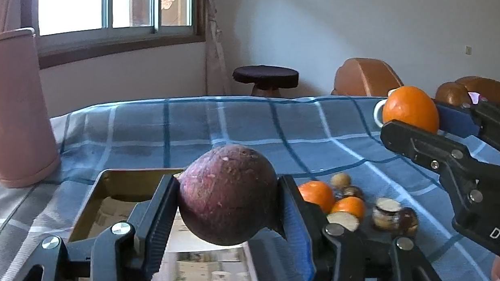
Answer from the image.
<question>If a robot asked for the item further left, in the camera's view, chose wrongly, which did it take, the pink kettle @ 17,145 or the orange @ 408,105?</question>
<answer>The orange.</answer>
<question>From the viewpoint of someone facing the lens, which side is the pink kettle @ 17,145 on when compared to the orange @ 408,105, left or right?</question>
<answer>Right.</answer>
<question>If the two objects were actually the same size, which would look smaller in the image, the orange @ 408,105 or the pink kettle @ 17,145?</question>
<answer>The pink kettle.</answer>
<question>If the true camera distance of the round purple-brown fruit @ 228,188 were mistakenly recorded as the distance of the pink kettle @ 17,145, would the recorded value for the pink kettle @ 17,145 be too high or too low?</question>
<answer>Too low.</answer>
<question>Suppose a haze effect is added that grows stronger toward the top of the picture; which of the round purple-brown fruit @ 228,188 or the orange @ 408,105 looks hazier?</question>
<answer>The orange.</answer>
